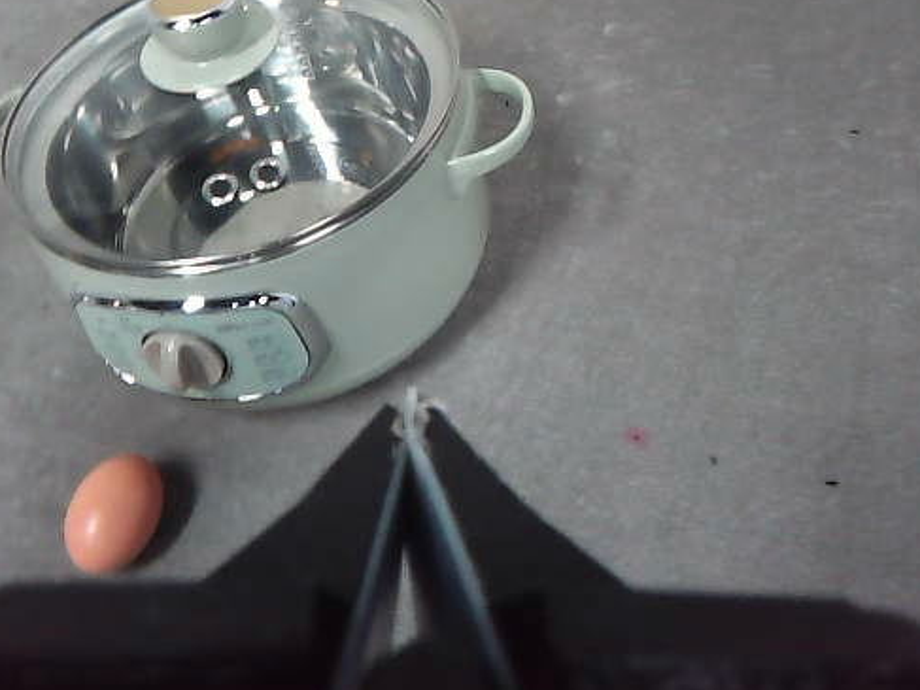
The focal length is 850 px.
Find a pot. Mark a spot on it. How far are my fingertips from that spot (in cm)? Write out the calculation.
Where the fingertips would meet: at (416, 422), depth ≈ 13.4 cm
Pot: at (244, 171), depth ≈ 53.3 cm
Forward = object depth - fingertip depth = 53.3 - 13.4 = 39.9 cm
Right of the fingertips ≈ -10.8 cm
Down from the fingertips ≈ -8.1 cm
Distance = √(forward² + right² + down²) = √(39.9² + (-10.8)² + (-8.1)²) = 42.1 cm
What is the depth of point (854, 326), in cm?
44.5
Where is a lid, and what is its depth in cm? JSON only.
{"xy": [248, 104], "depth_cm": 50.3}
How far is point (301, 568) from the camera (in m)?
0.082
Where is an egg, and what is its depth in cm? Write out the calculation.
Pixel: (114, 511)
Opposite edges: (75, 495), (151, 533)
Apparent size = √((151 - 75)² + (533 - 495)²) = 85 px
True size ≈ 4.1 cm
Distance from the camera = focal length · true size / apparent size = 850 · 4.1 / 85 = 41.0 cm
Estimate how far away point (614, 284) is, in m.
0.487
